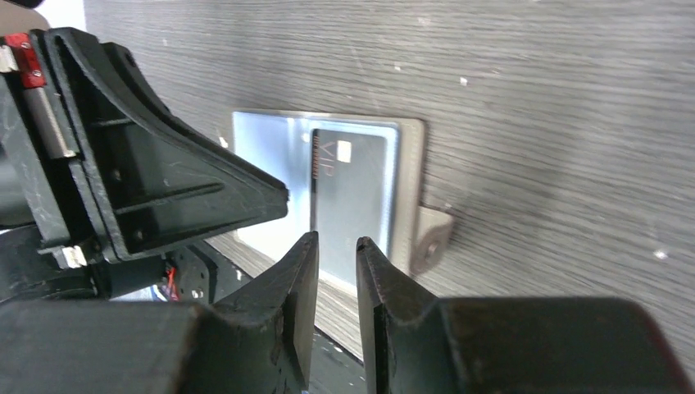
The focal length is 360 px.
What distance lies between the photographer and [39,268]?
0.897 ft

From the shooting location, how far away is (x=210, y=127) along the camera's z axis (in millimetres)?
291

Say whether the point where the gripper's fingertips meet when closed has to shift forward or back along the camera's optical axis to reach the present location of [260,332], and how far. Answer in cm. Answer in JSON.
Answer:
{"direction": "back", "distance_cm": 10.1}

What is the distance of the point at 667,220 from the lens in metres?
0.12

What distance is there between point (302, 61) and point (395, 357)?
194 millimetres

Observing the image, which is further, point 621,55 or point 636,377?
point 621,55

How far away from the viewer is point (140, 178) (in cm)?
16.5

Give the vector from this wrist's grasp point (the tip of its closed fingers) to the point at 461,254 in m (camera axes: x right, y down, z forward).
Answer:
(0.059, 0.007, 0.017)

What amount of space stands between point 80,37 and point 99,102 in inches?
1.01

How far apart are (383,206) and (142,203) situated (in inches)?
4.53

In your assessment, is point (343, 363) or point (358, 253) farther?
point (343, 363)

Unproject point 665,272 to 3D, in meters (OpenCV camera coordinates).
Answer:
(0.109, 0.024, 0.119)

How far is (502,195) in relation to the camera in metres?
0.15

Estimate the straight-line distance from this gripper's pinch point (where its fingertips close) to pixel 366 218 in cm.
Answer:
4.6

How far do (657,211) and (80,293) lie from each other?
37.0 centimetres

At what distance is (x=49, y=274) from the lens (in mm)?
275

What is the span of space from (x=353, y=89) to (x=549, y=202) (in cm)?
10.9

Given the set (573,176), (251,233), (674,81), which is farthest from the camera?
(251,233)

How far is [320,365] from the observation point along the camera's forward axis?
0.822 ft

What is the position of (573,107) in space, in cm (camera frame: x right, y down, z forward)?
(8.3, -3.4, 12.7)

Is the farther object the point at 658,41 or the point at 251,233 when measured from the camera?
the point at 251,233

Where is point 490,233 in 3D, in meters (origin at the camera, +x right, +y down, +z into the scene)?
(0.065, 0.014, 0.155)

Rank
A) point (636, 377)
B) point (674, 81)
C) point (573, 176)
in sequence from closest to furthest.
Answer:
point (636, 377) < point (674, 81) < point (573, 176)

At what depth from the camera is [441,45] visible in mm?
155

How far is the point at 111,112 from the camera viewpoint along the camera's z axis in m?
0.15

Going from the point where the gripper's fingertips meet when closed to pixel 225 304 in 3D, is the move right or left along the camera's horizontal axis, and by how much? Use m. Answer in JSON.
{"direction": "left", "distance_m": 0.022}

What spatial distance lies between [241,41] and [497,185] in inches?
7.70
